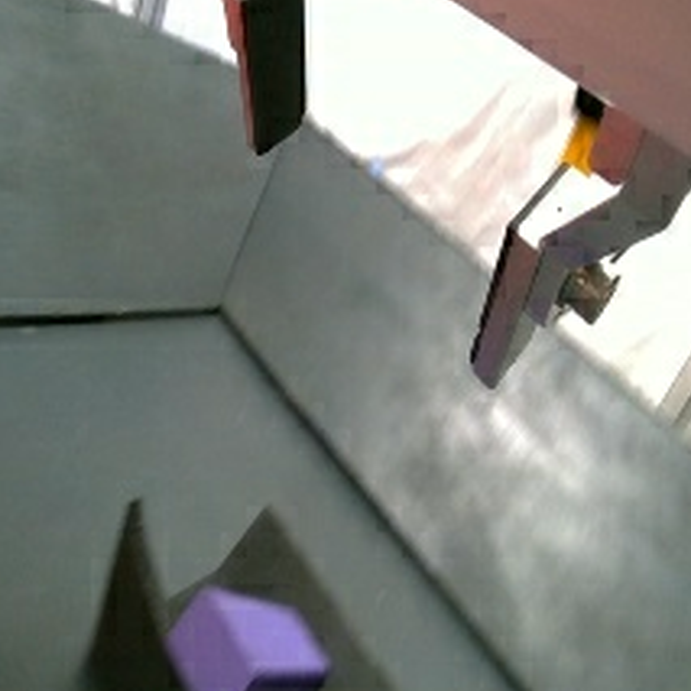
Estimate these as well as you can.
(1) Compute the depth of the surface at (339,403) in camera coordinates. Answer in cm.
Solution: about 45.0 cm
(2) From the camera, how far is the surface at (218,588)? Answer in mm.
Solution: about 294 mm
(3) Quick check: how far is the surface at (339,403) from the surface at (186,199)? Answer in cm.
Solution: about 20.8 cm
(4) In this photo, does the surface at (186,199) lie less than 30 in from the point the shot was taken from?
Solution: yep
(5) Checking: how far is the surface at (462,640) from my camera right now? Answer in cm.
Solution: about 36.6 cm
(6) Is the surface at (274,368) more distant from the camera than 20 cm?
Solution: yep
